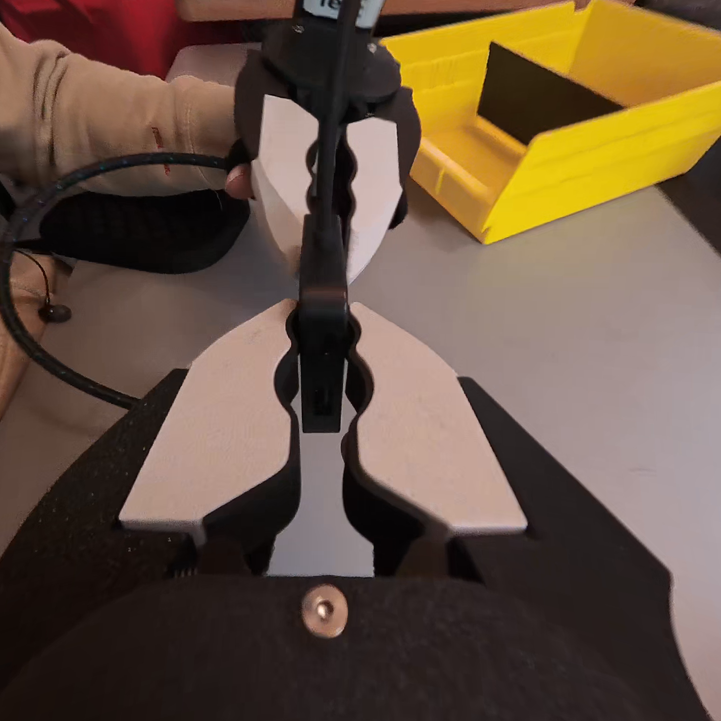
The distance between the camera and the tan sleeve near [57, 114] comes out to 31 centimeters.
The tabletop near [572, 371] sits 29 centimeters from the camera.
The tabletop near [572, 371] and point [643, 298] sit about 10 centimeters from each other.
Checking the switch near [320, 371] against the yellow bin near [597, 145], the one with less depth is the switch.
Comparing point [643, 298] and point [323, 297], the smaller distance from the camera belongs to point [323, 297].
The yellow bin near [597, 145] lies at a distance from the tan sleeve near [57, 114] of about 44 centimeters.
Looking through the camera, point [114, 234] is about 32 centimeters away.
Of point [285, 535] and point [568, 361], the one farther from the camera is point [568, 361].
